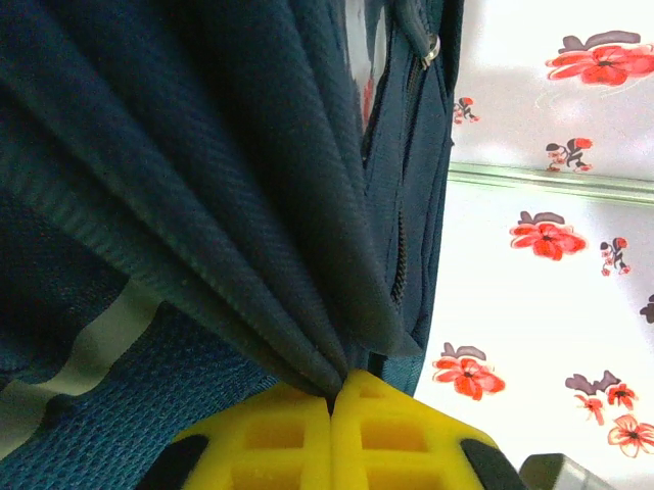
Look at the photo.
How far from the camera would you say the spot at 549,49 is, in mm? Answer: It's about 455 millimetres away.
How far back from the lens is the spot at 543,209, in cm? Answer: Around 71.3 centimetres.
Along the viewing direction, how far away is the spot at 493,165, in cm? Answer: Roughly 73.4 centimetres.
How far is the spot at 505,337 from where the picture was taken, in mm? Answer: It's about 673 millimetres away.
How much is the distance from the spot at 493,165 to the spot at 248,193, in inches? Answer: Just about 29.7 inches.
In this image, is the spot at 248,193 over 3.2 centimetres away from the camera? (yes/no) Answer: Yes.
